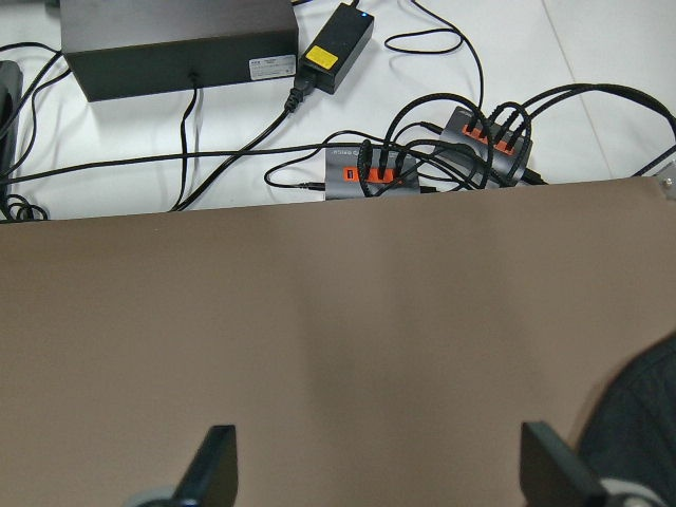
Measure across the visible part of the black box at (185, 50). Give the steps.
Actual size ≈ 20.9 cm
Opposite edges: (63, 50), (297, 50)
Size in pixels = 297 − 63 = 234 px
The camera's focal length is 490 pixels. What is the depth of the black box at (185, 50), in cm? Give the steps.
Distance = focal length × actual size ÷ size in pixels = 490 × 20.9 ÷ 234 = 43.8 cm
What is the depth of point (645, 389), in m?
0.368
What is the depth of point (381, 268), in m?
0.383
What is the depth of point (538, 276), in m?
0.398
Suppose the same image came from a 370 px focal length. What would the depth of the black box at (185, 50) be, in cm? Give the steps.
Distance = focal length × actual size ÷ size in pixels = 370 × 20.9 ÷ 234 = 33.0 cm
